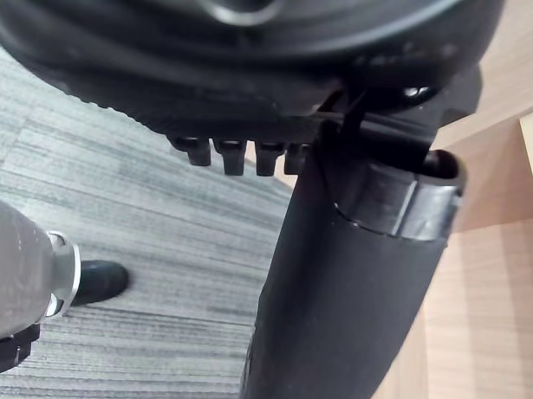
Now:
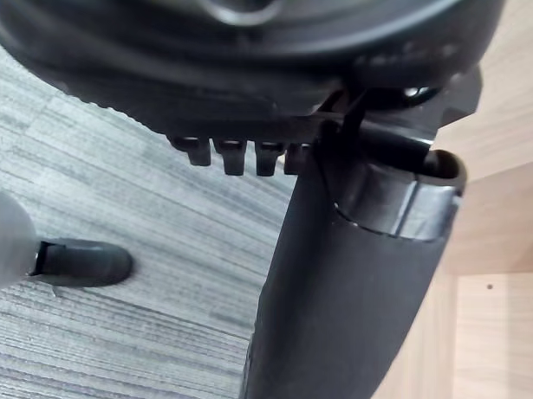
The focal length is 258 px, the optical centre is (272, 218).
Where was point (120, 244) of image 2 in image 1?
[113, 259]
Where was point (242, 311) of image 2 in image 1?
[235, 301]
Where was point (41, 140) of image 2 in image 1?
[18, 173]
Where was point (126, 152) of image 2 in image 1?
[102, 173]
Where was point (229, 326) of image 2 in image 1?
[225, 316]
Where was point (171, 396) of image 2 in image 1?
[184, 385]
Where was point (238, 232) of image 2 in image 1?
[221, 231]
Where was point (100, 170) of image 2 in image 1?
[81, 194]
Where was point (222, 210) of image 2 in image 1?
[203, 214]
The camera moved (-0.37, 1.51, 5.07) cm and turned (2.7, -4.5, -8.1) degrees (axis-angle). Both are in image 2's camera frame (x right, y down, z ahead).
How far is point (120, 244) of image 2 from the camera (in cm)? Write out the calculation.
In image 1: (113, 259)
Lens distortion: small
Without the rotation = (113, 259) rotated by (-2.7, 4.5, 8.1) degrees = (134, 249)
Shift in x = 134 − 120 = 14 px
Pixels from centre = 134 − 272 = -138 px
Depth = (focal length × move right − pixels from centre × move ahead) ÷ shift = (258 × (-0.37) − (-138) × 5.07) ÷ 14 = (-95.46 − (-699.66)) ÷ 14 = 604.2 ÷ 14 = 43.2 cm
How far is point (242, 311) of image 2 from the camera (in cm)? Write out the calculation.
In image 1: (235, 301)
Lens distortion: small
Without the rotation = (235, 301) rotated by (-2.7, 4.5, 8.1) degrees = (243, 309)
Shift in y = 309 − 311 = -2 px, too small to triangulate
Depth by eye ≈ 48.3 cm
